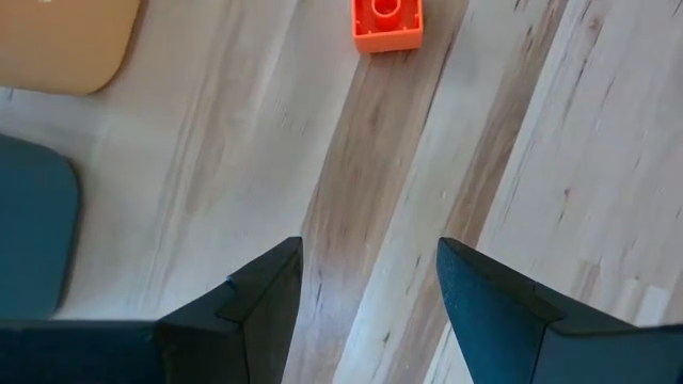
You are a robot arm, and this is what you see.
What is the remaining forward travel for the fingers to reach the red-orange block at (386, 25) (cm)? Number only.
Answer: 8.5
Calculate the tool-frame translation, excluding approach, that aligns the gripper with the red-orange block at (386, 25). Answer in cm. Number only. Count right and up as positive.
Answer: [1.0, 7.6]
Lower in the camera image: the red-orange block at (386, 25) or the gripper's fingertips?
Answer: the gripper's fingertips
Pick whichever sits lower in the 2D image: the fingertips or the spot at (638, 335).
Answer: the spot at (638, 335)
